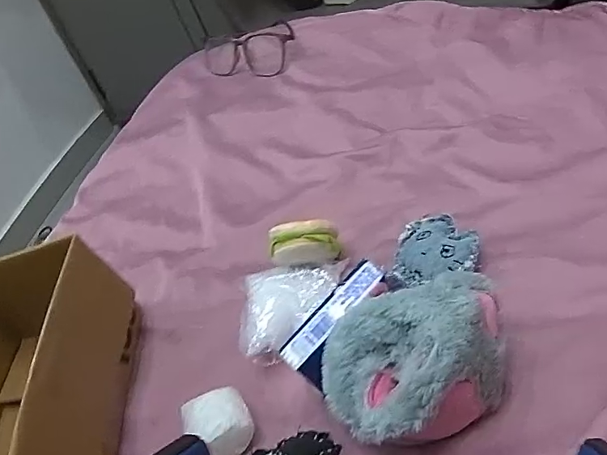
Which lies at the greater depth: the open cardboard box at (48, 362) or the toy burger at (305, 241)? the toy burger
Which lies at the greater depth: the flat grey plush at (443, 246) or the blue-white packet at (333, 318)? the flat grey plush
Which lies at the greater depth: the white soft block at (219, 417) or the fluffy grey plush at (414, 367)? the white soft block
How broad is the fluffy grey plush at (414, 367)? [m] about 0.096 m
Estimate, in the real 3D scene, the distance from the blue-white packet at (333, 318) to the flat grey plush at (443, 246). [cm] about 9.4 cm
